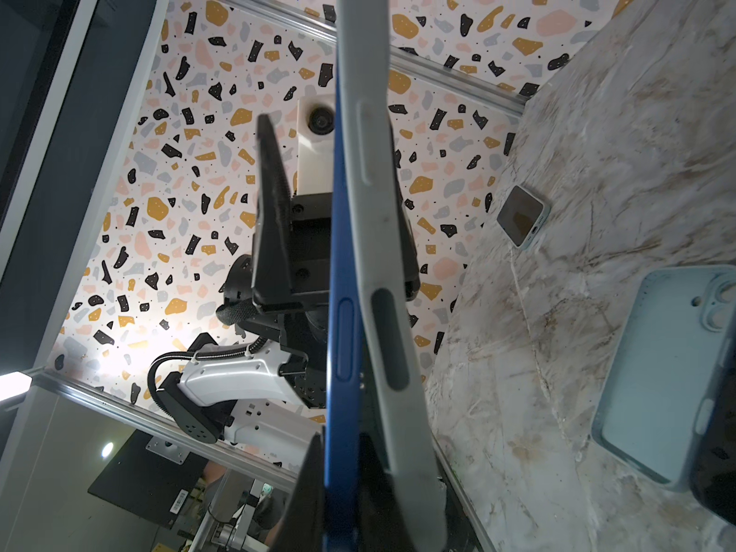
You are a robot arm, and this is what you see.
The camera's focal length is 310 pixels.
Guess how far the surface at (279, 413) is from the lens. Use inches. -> approx. 17.6in
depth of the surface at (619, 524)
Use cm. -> approx. 25.0cm
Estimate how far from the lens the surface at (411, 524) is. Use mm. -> approx. 64mm
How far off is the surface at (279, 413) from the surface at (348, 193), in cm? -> approx. 45.1cm
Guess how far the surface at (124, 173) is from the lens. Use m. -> approx. 0.795m
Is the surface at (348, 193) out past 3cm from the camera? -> yes
